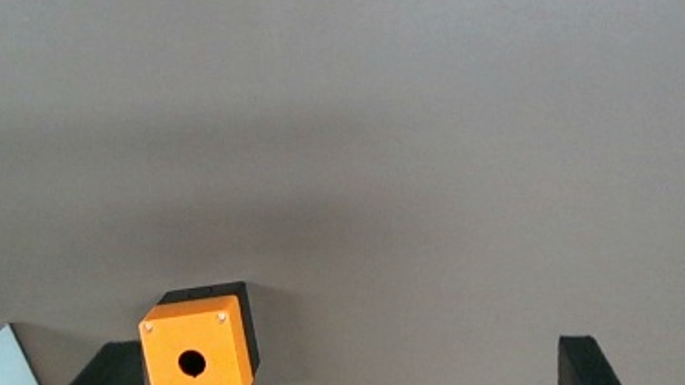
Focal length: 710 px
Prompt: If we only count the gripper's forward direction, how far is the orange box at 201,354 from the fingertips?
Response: about 37.3 cm

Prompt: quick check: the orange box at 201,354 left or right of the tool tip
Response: left

